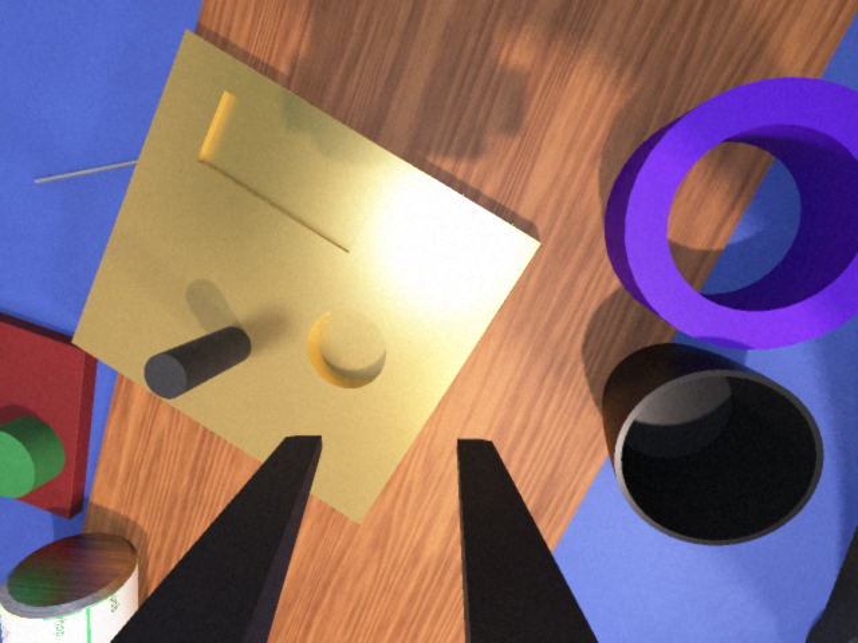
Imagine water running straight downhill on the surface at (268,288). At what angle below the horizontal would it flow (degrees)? 0
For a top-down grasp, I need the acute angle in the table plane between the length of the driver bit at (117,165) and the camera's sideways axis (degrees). 8
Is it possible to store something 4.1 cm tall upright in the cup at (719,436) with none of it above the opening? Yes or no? Yes
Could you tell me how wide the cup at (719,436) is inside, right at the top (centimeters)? 7.6
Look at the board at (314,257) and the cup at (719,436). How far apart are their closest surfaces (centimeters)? 7.0
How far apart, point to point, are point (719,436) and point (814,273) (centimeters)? 9.9
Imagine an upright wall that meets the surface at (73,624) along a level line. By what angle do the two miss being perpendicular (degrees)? 45
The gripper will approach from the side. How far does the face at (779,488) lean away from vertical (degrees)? 2
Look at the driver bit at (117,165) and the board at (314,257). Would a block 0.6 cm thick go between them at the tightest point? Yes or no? Yes
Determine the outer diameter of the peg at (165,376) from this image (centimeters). 2.3
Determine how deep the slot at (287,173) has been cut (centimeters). 0.5
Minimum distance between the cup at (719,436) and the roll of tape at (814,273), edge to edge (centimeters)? 0.5
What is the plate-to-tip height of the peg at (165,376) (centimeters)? 5.9
